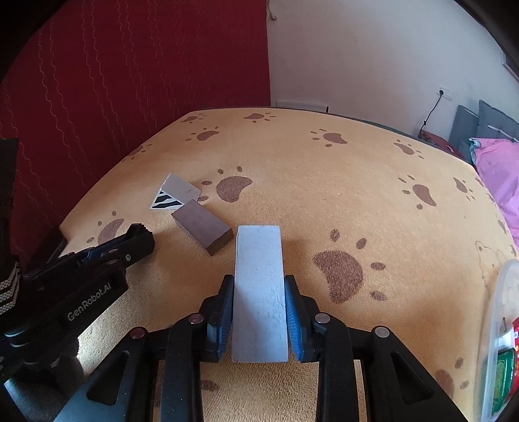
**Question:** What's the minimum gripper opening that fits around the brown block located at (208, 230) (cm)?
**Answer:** 3 centimeters

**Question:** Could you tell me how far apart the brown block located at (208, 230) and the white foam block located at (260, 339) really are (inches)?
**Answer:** 4 inches

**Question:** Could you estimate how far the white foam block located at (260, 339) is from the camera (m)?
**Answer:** 0.09 meters

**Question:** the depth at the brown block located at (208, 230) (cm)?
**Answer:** 16 centimeters

